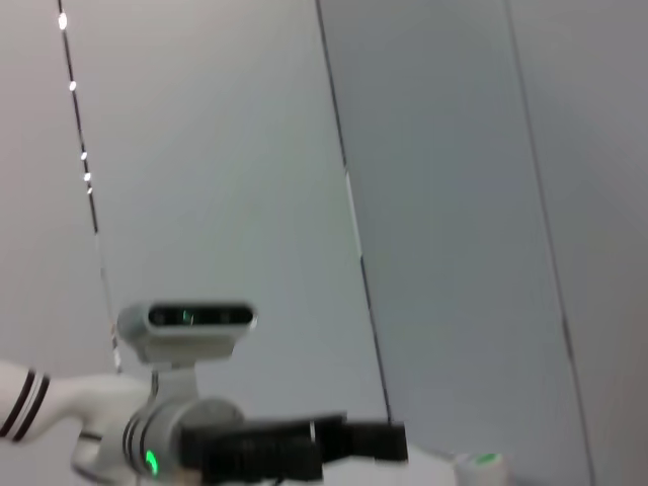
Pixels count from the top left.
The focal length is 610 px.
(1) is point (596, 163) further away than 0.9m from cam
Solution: No
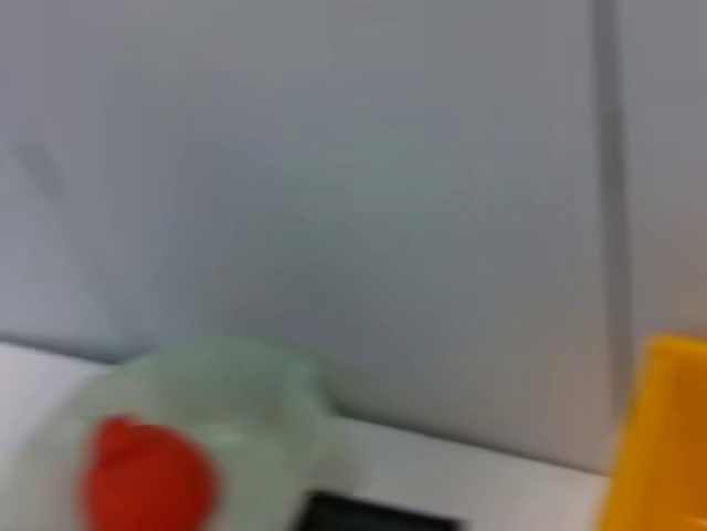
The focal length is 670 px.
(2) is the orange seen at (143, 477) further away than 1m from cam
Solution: No
